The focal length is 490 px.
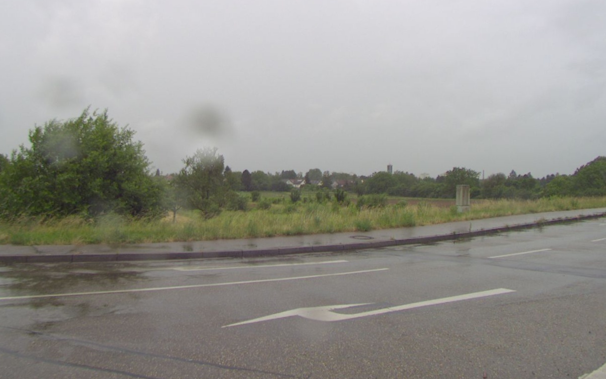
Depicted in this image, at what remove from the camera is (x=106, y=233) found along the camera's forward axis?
43.2 ft

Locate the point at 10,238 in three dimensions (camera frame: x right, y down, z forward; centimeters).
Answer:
(-819, 133, 1286)

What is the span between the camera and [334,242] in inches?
532

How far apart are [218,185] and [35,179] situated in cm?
2741

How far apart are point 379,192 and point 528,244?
197 ft

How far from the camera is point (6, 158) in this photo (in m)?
22.7

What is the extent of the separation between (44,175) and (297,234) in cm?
1288

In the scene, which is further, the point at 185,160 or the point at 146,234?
the point at 185,160

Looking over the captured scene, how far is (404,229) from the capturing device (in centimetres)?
1702

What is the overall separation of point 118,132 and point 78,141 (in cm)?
385

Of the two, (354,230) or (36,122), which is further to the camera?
(36,122)

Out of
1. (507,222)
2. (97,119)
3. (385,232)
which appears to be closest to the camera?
(385,232)

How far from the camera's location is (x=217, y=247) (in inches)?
481

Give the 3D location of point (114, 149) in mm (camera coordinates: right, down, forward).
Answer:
(-8701, -1783, 21872)

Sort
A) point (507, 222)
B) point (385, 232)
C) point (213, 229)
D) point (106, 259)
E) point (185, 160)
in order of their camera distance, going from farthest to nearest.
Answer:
point (185, 160) → point (507, 222) → point (385, 232) → point (213, 229) → point (106, 259)

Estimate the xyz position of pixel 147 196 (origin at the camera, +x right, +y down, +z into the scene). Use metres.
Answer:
(-7.63, 0.33, 23.52)

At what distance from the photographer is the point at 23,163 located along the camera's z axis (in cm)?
2005

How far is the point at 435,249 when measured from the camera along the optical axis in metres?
13.4

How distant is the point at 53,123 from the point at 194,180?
2329 centimetres

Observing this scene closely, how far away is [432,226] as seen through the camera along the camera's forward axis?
1844cm

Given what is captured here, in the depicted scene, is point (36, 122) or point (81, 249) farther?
point (36, 122)

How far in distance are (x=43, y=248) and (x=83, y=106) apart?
13.5 meters

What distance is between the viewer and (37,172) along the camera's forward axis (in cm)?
2102
